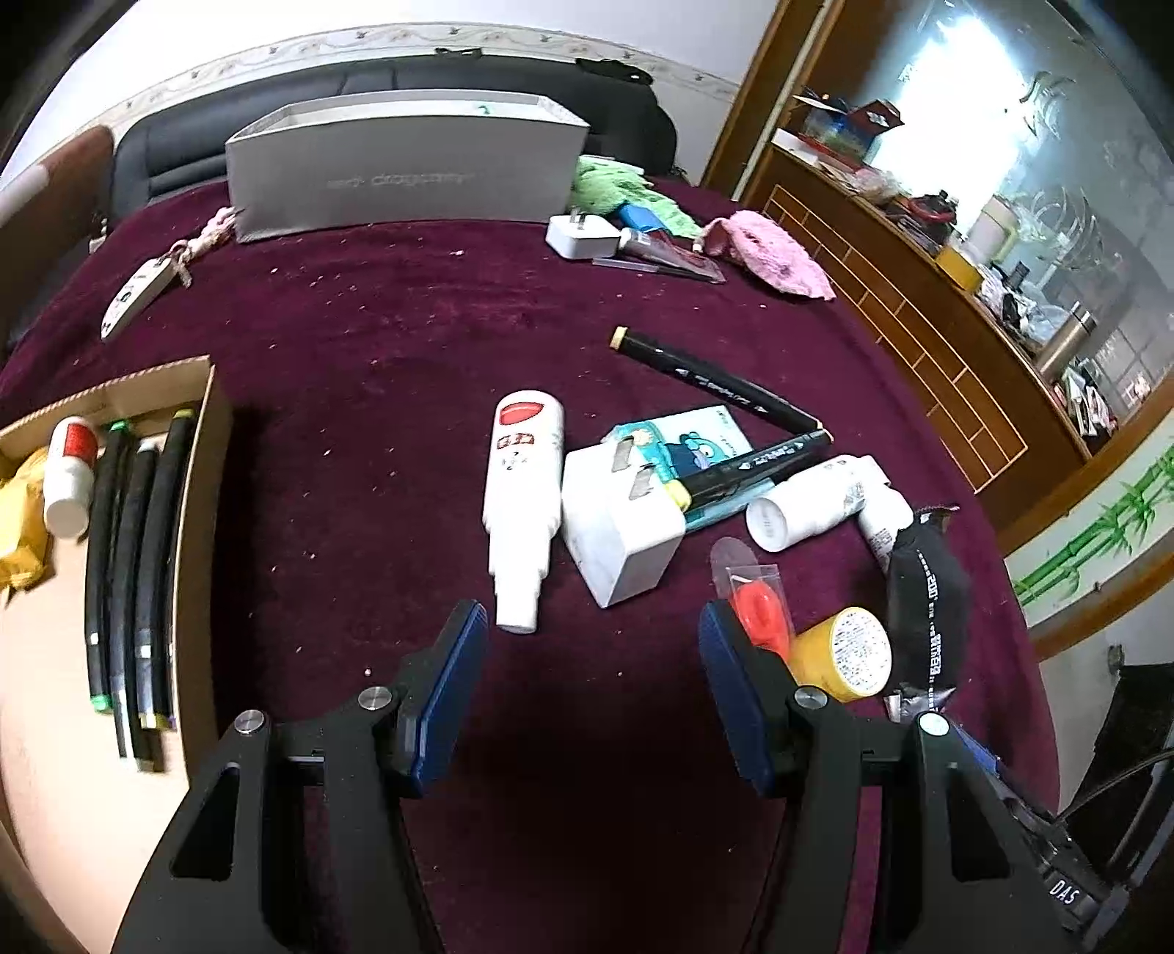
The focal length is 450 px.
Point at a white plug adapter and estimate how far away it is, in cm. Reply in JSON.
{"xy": [624, 530], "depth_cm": 13.7}
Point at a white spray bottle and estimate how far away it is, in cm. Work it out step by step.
Location: (522, 500)
Edge pixels: (482, 507), (561, 515)
Apparent span = sqrt((561 - 482)^2 + (515 - 507)^2) = 79 px
True span: about 3.0 cm
Depth = focal length * true span / apparent span = 450 * 3.0 / 79 = 17.1 cm
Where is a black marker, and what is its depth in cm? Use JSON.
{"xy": [756, 467], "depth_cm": 19.7}
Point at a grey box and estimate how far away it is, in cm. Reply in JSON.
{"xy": [403, 177], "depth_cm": 25.4}
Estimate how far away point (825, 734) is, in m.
0.063
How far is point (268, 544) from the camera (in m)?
0.147
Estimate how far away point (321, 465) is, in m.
0.171
